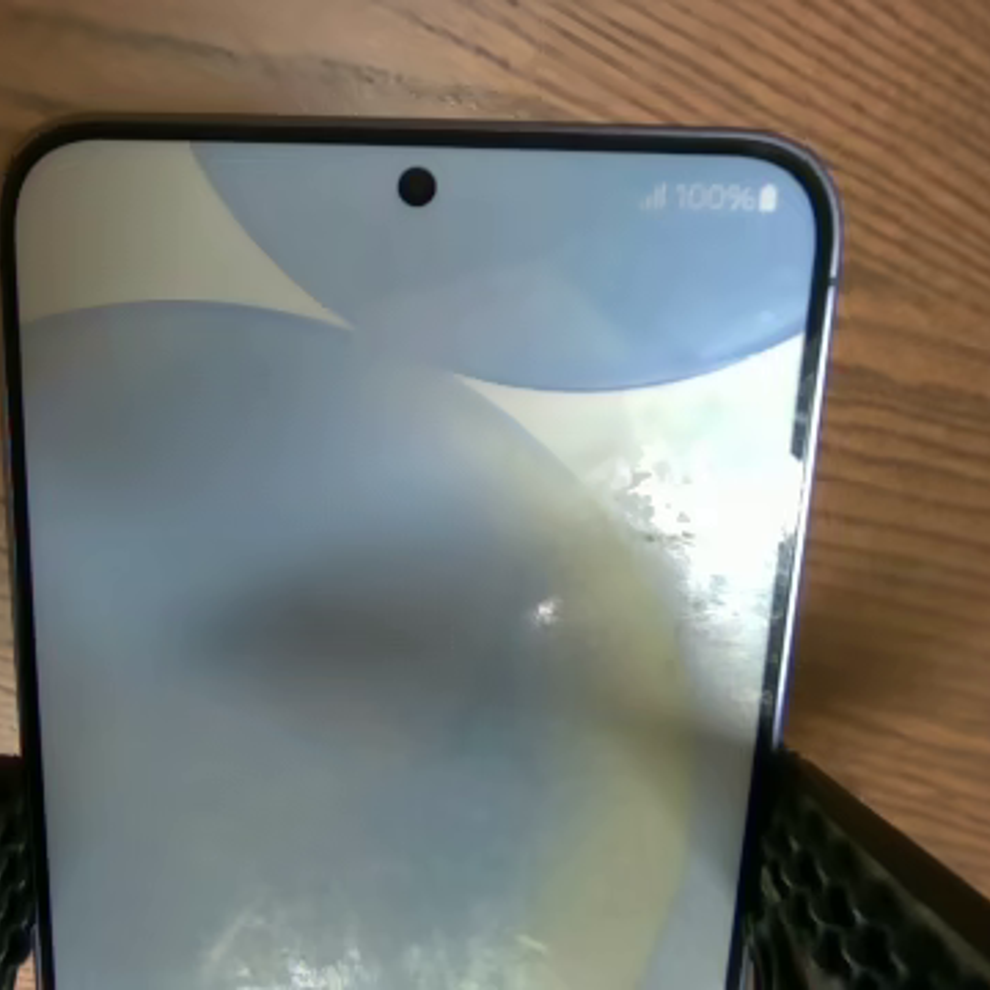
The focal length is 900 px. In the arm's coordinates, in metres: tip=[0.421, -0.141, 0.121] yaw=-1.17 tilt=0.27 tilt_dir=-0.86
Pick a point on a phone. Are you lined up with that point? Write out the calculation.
Phone: pixel (416, 353)
Where the gripper would land: (359, 812)
Gap right in the picture ≈ 0.005 m
Gap up in the picture ≈ 0.049 m
Picture right, in the arm's axes = (cos(yaw), sin(yaw)) = (cos(-1.17), sin(-1.17)) = (0.390, -0.921)
Picture up, in the arm's axes = (-sin(yaw), cos(yaw)) = (0.921, 0.390)
Move = gap right × picture right + gap up × picture up = 0.005 × (0.390, -0.921) + 0.049 × (0.921, 0.390) = (0.047, 0.015) m
Target = tip + move = (0.421, -0.141) + (0.047, 0.015) = (0.468, -0.126) m
Distance to move = √(0.047² + 0.015²) = 0.049 m
Lined up (within 0.02 m)? 0.049 ≥ 0.02, so no
